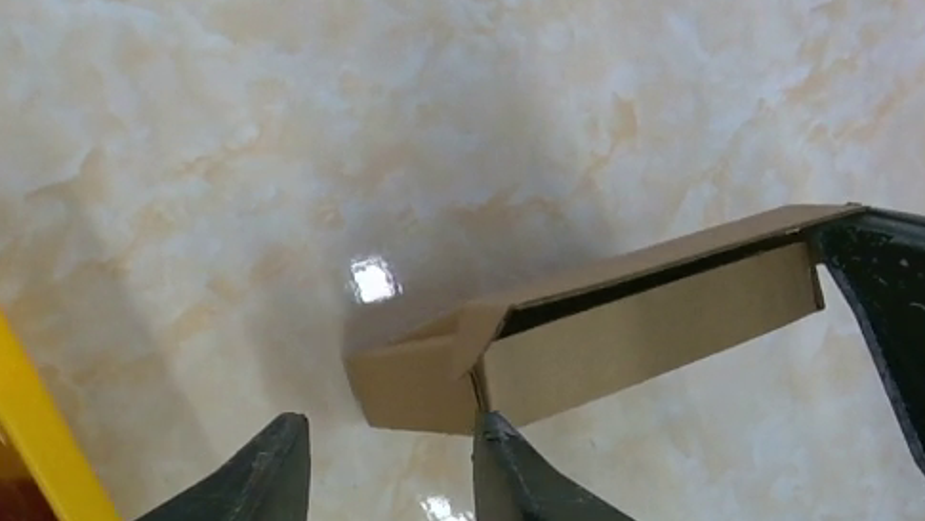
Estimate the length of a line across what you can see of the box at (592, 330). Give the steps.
Actual size ≈ 15.0 cm
Edges: (363, 407), (811, 258)
Size in the image = √((811 - 363)² + (407 - 258)²) = 472 px
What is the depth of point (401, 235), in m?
0.275
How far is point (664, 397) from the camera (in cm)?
31.6
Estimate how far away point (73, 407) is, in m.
0.236
